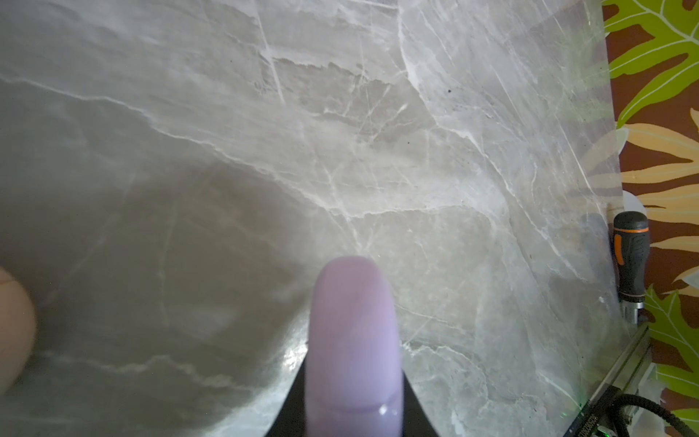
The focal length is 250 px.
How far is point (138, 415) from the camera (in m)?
0.09
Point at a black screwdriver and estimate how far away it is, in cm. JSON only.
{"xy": [632, 237], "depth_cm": 33.3}
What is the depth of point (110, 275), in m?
0.09
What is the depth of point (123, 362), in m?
0.09
